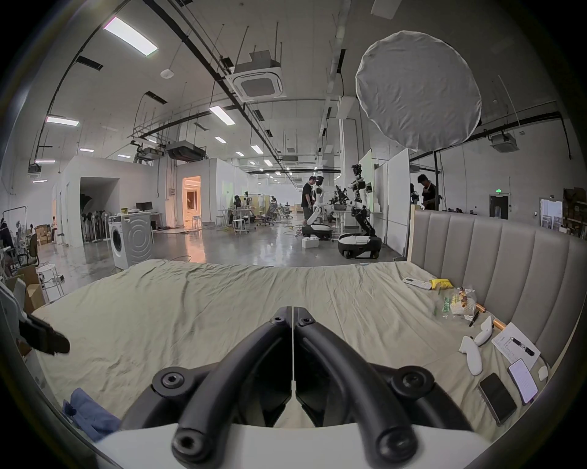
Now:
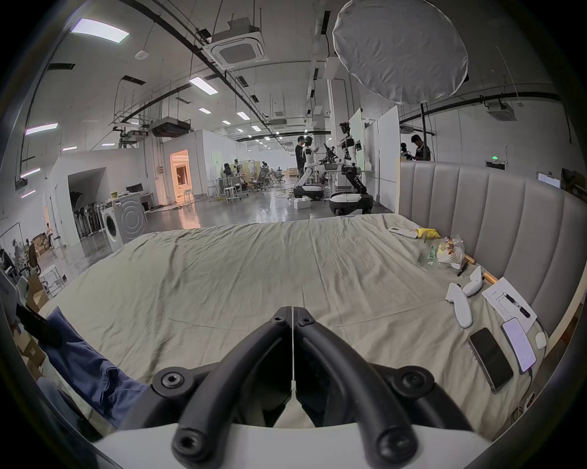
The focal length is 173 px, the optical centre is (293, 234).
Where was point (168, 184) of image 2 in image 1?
[178, 207]
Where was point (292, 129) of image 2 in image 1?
[302, 166]
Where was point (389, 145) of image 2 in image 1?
[398, 187]
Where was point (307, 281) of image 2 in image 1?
hidden
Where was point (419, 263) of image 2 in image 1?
[434, 316]
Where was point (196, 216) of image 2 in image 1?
[202, 243]
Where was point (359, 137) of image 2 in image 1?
[370, 179]
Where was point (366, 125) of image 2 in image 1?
[376, 166]
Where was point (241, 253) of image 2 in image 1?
[259, 302]
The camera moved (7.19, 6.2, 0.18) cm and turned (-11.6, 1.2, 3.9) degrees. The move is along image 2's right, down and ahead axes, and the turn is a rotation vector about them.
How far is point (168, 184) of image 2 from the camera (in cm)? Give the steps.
Match in image 1: (178, 207)
Lens distortion: too large to triangulate
Depth by eye ≈ 611.3 cm
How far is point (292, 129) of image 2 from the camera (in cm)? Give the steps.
Match in image 1: (302, 166)
Lens distortion: too large to triangulate
Depth by eye ≈ 672.6 cm
